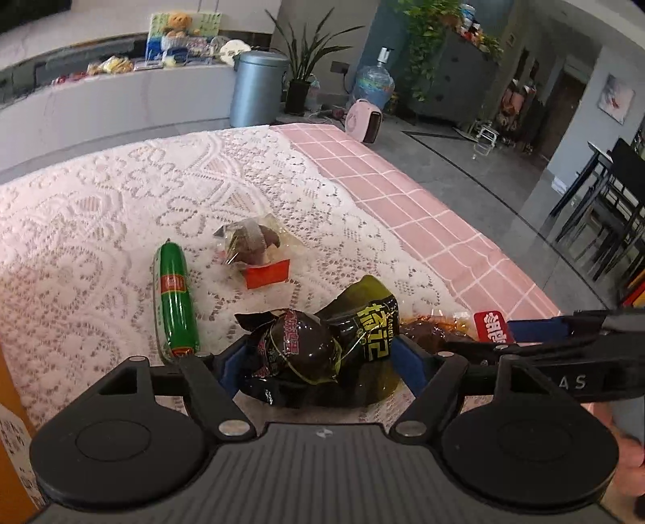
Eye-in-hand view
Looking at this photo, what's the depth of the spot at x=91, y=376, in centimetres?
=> approx. 11.8 cm
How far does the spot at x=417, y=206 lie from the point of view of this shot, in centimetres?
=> approx. 32.5 cm
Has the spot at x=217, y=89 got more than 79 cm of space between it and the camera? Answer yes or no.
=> yes
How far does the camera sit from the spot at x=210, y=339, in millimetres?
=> approx. 151 mm
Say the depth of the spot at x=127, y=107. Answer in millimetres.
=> approx. 1019 mm
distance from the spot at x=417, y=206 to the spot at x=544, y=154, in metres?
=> approx. 5.597 m
